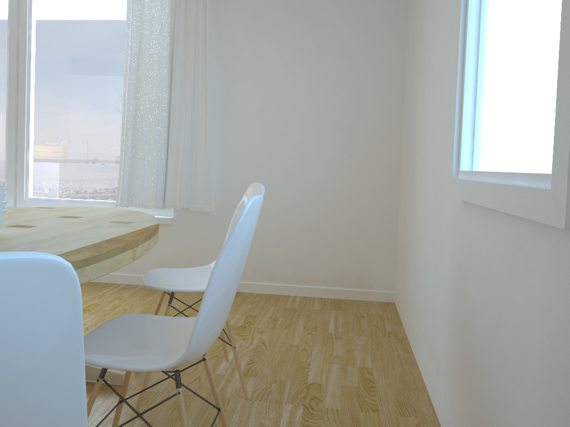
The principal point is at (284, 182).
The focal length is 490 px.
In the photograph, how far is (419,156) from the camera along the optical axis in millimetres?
2712

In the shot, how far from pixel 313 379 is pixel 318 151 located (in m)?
1.80

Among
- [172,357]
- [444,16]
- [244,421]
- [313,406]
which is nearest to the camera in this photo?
[172,357]

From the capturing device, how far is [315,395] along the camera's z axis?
83.6 inches

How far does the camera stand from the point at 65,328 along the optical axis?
1.77 feet

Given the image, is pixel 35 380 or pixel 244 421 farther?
pixel 244 421

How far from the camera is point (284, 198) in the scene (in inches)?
146

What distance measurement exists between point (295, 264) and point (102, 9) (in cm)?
253

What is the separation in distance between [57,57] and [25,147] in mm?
777

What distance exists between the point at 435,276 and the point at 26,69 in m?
3.56

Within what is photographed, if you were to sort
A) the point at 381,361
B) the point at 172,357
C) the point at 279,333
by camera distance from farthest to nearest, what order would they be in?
the point at 279,333, the point at 381,361, the point at 172,357

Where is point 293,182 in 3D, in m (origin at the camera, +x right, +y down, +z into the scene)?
(0.06, 0.00, 3.69)

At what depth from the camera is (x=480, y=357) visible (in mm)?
1432

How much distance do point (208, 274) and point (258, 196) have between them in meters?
1.05

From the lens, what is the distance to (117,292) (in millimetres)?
3614

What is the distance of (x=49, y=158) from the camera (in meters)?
4.02

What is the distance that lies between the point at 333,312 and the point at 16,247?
7.60 ft

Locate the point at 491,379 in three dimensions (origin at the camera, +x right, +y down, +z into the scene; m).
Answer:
(0.55, 0.53, 1.32)

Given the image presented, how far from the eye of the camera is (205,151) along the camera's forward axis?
12.1ft

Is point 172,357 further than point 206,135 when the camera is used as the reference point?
No

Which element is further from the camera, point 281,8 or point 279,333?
point 281,8

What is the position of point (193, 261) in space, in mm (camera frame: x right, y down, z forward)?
(-708, 612, 3807)

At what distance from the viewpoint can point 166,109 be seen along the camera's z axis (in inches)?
145
